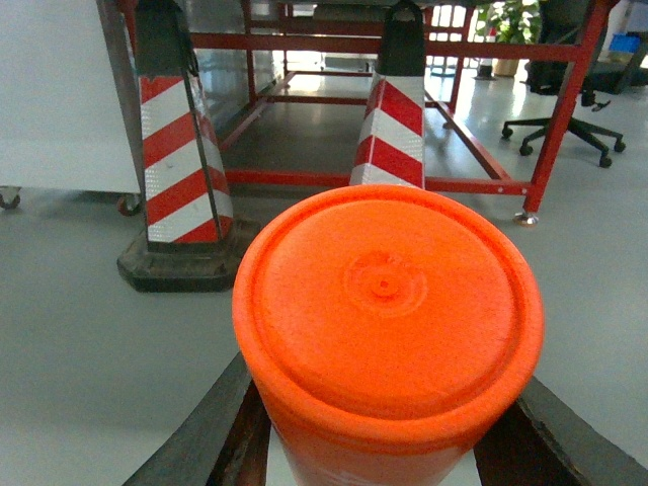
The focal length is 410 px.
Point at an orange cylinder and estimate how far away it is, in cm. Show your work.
Pixel: (387, 324)
Edge pixels: (236, 335), (543, 335)
Size in pixels = 543 - 236 = 307 px
Actual size ≈ 4.7 cm
Distance from the camera = focal length * actual size / size in pixels = 410 * 4.7 / 307 = 6.3 cm
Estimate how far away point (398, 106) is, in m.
0.961
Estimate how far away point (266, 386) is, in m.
0.060
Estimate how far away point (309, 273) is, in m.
0.066
